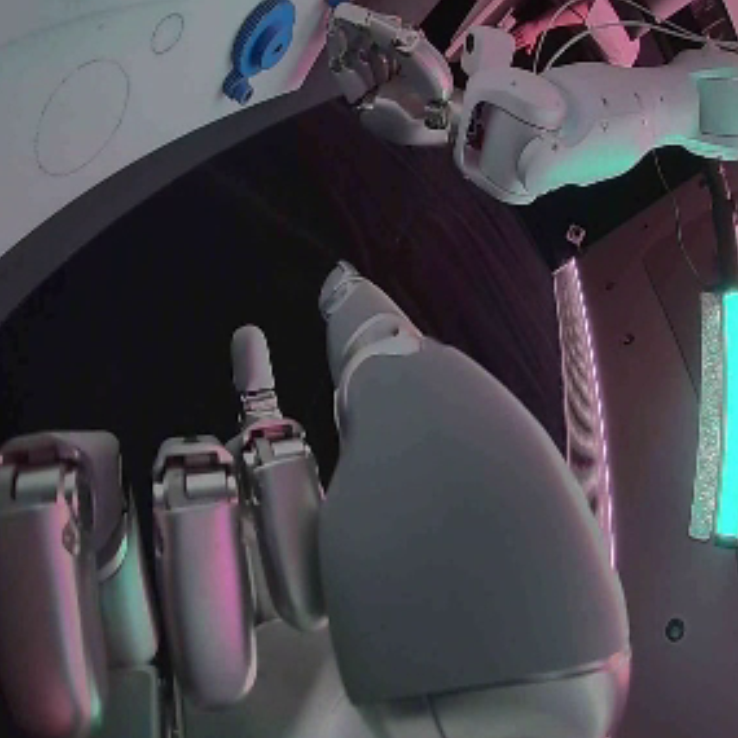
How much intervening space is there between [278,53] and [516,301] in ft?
5.692

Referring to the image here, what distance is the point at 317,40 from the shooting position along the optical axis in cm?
31.3

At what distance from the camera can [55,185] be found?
0.473ft

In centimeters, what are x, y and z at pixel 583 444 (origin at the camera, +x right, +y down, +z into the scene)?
(111.9, 29.3, 160.7)

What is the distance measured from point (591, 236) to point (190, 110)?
293.0cm

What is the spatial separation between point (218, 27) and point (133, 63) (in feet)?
0.227

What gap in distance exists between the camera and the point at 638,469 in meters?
1.308

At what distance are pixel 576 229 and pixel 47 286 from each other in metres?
2.943

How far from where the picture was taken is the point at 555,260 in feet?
8.023

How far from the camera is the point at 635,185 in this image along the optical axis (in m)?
2.213

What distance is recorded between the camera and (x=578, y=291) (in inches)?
90.36

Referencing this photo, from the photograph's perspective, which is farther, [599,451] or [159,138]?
[599,451]

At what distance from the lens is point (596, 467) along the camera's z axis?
1.479 meters

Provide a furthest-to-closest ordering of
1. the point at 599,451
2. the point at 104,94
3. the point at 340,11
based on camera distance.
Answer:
the point at 599,451 → the point at 340,11 → the point at 104,94

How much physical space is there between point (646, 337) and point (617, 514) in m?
0.912

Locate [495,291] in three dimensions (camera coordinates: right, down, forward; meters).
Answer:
(0.593, -0.296, 1.572)

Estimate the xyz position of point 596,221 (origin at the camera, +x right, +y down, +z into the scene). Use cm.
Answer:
(177.2, -94.3, 233.4)

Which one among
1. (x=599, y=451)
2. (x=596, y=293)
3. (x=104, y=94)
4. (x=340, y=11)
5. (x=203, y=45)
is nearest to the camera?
(x=104, y=94)

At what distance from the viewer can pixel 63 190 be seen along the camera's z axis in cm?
15.3

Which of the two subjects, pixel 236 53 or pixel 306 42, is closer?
pixel 236 53

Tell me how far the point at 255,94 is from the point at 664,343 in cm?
214.4

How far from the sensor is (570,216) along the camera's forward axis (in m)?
2.337

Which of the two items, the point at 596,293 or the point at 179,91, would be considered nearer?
the point at 179,91
